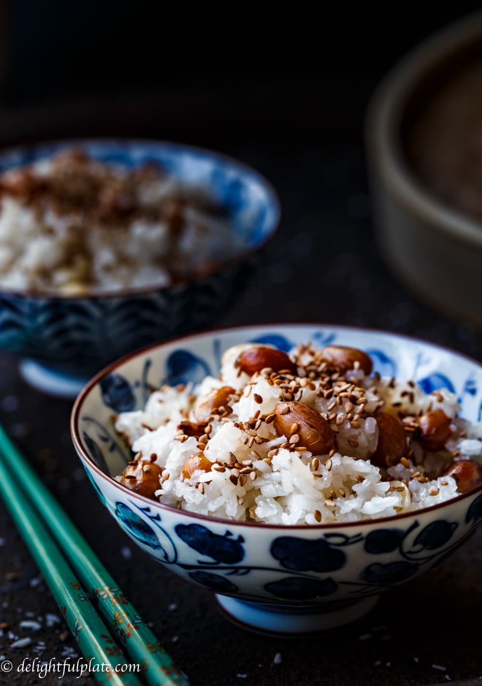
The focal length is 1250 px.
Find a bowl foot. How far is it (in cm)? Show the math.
Pixel: (292, 615)
Endpoints: (226, 615), (372, 608)
Span in the image = sqrt((372 - 226)**2 + (615 - 608)**2) = 146 px
True span ~ 3.8 cm
Depth = focal length * true span / span in the image = 1250 * 3.8 / 146 = 32.5 cm
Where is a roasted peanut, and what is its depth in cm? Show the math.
Pixel: (305, 427)
Endpoints: (276, 407), (332, 446)
Span in the image = sqrt((332 - 276)**2 + (446 - 407)**2) = 68 px
True span ~ 1.7 cm
Depth = focal length * true span / span in the image = 1250 * 1.7 / 68 = 31.2 cm
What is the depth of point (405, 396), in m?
0.340
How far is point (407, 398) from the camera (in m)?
0.340
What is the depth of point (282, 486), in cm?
29.7
